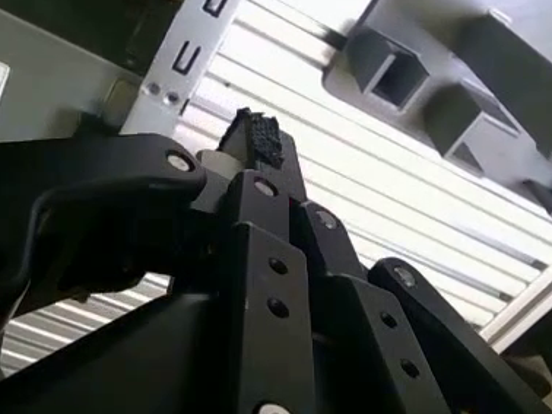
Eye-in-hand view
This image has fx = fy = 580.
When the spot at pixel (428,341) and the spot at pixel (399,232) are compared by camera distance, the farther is the spot at pixel (399,232).
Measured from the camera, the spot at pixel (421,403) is 3.1 inches away.
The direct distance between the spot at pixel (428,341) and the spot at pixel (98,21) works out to 6.9 inches.
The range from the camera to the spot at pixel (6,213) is 2.9 inches.
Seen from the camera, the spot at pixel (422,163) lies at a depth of 16.3 inches.
